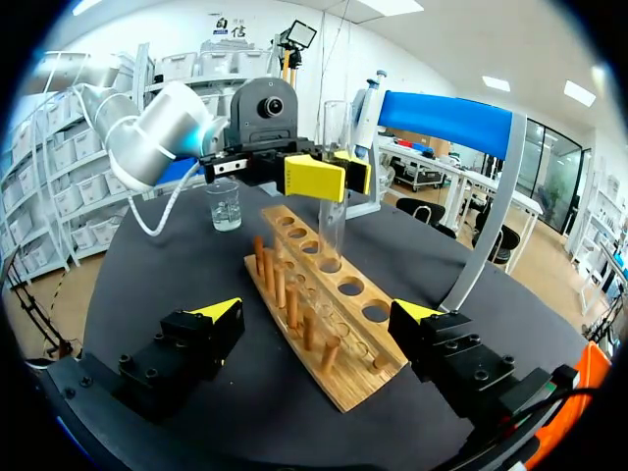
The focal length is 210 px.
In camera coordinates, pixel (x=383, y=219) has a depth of 0.452 meters.
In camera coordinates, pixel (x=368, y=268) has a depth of 0.306 meters.
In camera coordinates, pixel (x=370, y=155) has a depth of 0.408 meters.
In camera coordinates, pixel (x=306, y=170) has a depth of 0.125 meters.
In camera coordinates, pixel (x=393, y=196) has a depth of 2.773 meters.
